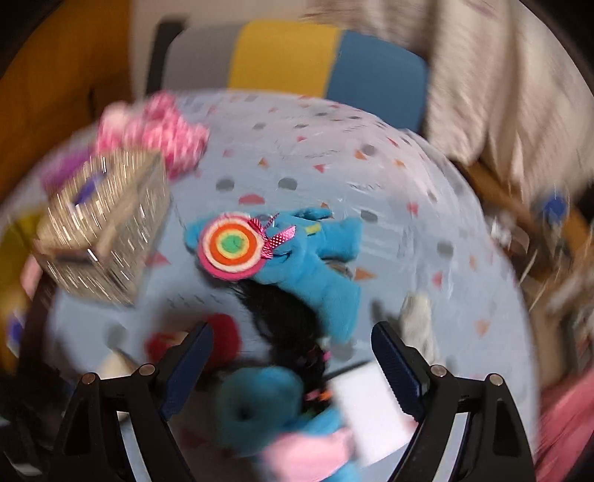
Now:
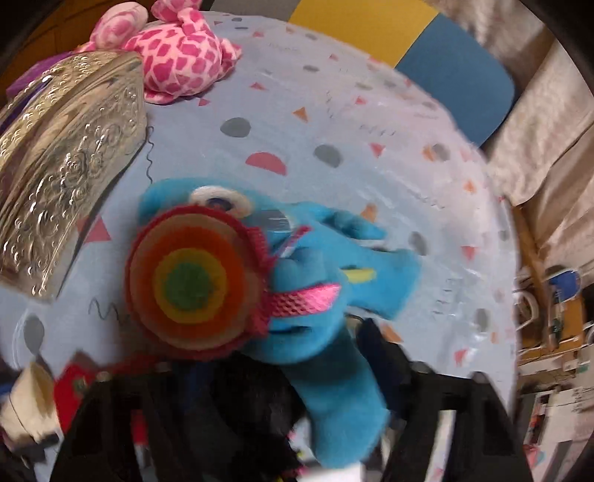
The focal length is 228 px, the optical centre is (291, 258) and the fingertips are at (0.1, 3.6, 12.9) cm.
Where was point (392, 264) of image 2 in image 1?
[339, 223]
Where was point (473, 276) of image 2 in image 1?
[424, 222]
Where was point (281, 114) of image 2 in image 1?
[250, 167]
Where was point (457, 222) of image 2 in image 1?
[398, 192]
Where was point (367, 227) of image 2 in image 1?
[317, 209]
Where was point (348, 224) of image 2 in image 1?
[305, 211]
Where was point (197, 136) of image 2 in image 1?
[203, 196]
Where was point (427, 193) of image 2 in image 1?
[367, 182]
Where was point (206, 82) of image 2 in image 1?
[196, 160]
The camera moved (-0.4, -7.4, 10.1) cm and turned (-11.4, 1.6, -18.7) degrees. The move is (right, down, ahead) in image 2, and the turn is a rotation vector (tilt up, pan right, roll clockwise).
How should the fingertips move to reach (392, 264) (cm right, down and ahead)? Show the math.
Same point in image 1: (339, 223)
Lens distortion: small
With the camera's turn undone = (339, 223) rotated by (11.4, -1.6, 18.7) degrees = (351, 193)
Shift in y = 193 - 264 = -71 px
Pixels from centre = 193 - 258 = -65 px
Depth = (focal length * move down - pixels from centre * move ahead) / shift = (228 * (-7.4) - (-65) * 10.1) / (-71) = (-1687.2 - (-656.5)) / (-71) = -1030.7 / (-71) = 14.5 cm
Right of the camera: about 6.8 cm
Down from the camera: about 0.4 cm
From the fingertips = (right, down, depth) - fingertips = (6.8, 0.4, 14.5) - (0.1, 3.6, 12.9) = (6.7, -3.2, 1.6) cm
Between the fingers? no
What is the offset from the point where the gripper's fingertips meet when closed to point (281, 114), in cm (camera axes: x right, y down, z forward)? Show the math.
Same point in image 1: (250, 167)
Lens distortion: too large to triangulate
Depth: about 23.0 cm
Right of the camera: about -1.3 cm
Down from the camera: about -17.0 cm
From the fingertips = (right, down, depth) - fingertips = (-1.3, -17.0, 23.0) - (0.1, 3.6, 12.9) = (-1.4, -20.6, 10.1) cm
Between the fingers? no
